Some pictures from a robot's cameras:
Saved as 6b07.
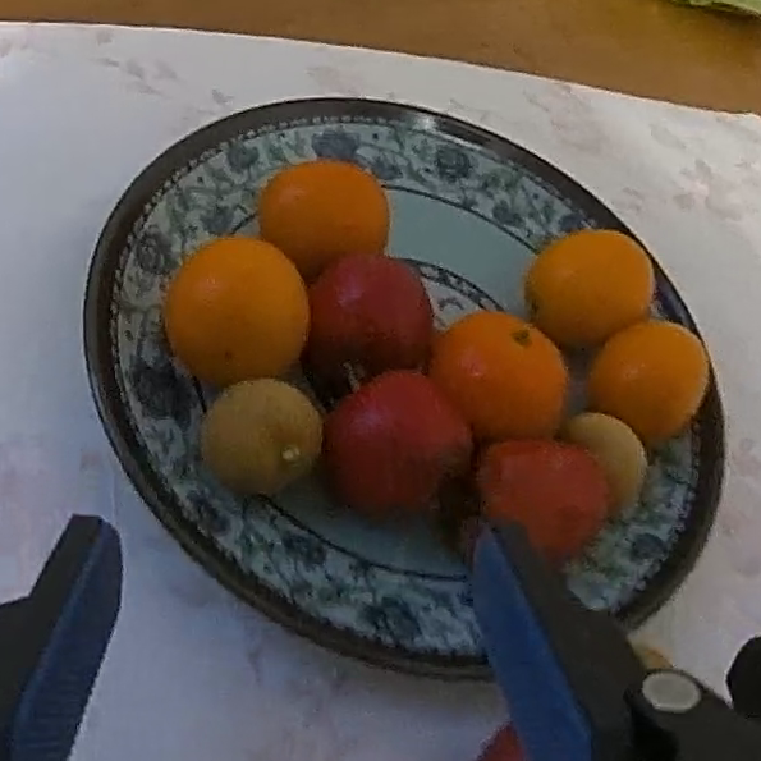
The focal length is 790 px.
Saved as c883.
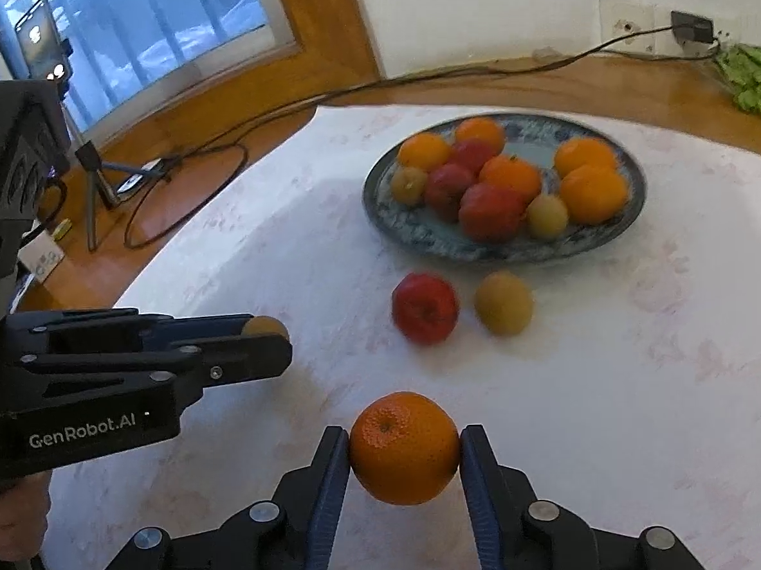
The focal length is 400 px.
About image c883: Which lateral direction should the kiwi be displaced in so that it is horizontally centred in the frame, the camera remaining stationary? Left.
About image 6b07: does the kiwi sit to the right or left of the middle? Left.
